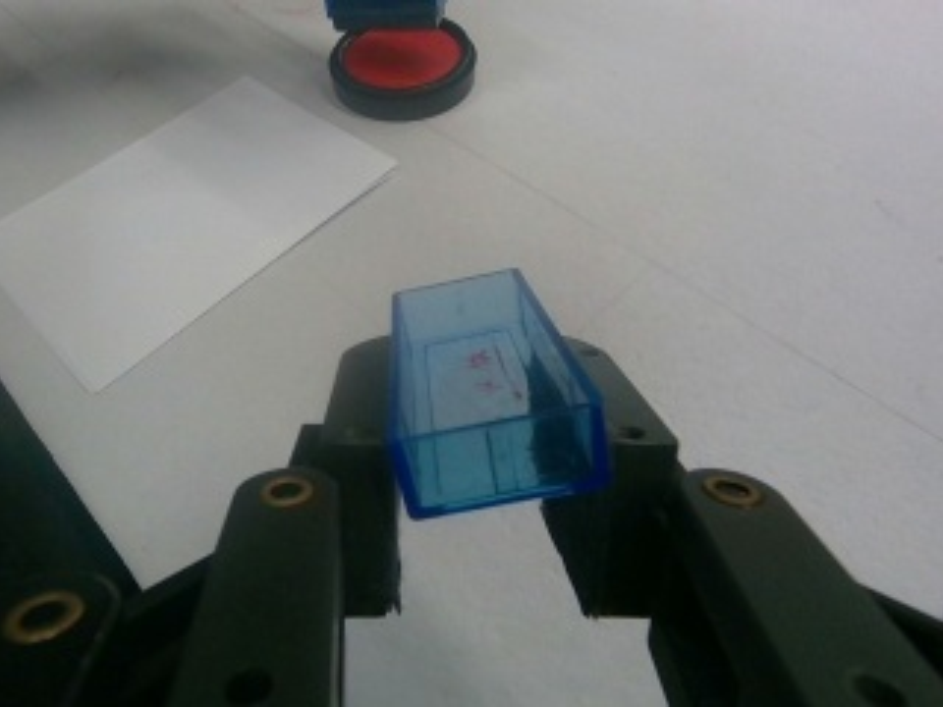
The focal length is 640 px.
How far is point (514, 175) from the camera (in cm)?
26.8
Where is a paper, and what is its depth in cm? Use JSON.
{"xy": [181, 222], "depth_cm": 26.2}
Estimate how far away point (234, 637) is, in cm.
5.1
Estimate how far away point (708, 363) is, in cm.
21.3
